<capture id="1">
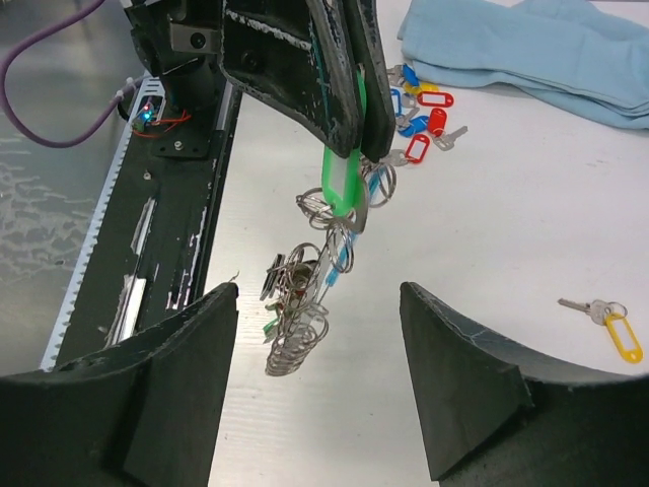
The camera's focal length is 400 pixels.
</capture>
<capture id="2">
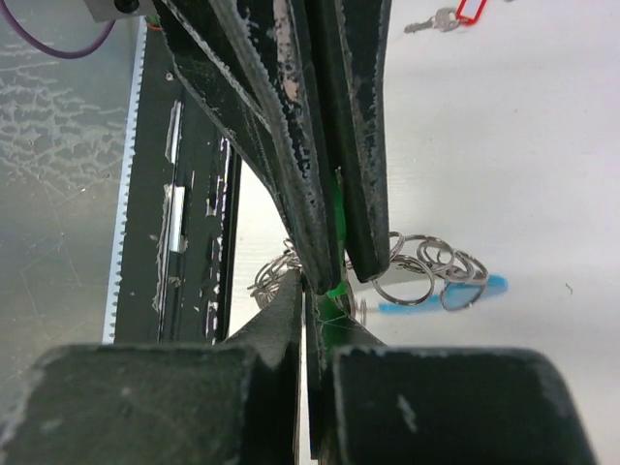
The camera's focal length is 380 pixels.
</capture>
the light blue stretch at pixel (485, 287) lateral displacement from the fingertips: 16 centimetres right
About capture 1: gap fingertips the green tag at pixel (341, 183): 4 centimetres
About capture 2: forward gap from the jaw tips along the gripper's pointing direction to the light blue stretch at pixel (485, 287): 9 centimetres
